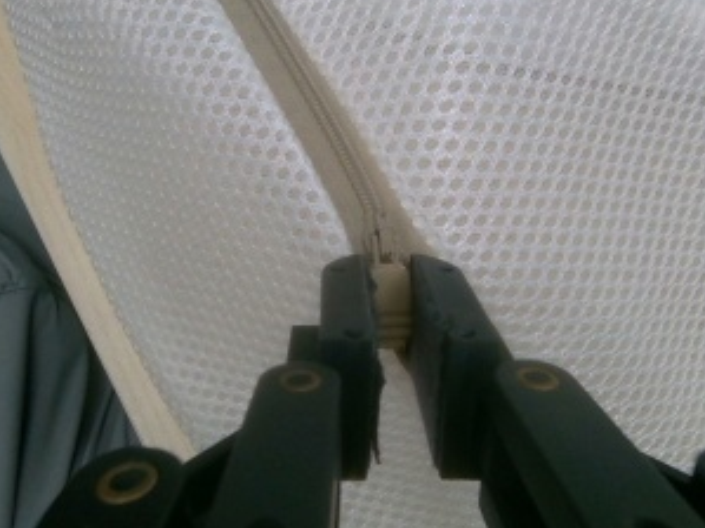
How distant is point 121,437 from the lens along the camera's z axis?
0.760ft

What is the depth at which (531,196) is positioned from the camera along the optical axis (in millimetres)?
136

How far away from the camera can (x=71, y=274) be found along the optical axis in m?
0.165

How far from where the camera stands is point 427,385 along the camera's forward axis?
0.281 feet

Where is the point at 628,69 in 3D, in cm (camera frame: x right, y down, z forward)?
(8.0, -5.6, 14.9)

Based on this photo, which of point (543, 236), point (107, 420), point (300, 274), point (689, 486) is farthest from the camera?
point (107, 420)

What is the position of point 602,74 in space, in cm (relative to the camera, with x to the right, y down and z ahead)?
(7.2, -5.5, 14.8)

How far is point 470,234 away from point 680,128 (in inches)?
3.20

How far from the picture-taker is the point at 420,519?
130mm

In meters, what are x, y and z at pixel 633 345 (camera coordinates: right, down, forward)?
(0.076, 0.022, 0.141)

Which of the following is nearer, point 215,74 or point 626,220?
point 215,74

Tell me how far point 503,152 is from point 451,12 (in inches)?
1.68

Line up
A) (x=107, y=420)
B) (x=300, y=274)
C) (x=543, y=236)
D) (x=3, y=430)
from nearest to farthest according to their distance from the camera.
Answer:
(x=300, y=274)
(x=543, y=236)
(x=3, y=430)
(x=107, y=420)

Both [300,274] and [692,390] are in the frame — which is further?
[692,390]

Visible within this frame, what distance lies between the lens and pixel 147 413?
6.30 inches

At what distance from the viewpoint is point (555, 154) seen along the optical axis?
14.5 cm

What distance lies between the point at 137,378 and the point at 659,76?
7.20 inches

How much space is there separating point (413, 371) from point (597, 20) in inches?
4.77

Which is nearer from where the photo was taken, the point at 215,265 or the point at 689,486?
the point at 689,486

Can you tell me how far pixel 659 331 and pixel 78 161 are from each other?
6.78 inches

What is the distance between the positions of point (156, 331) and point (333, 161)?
0.233 feet

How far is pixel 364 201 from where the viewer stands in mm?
118

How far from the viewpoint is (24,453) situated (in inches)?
8.45
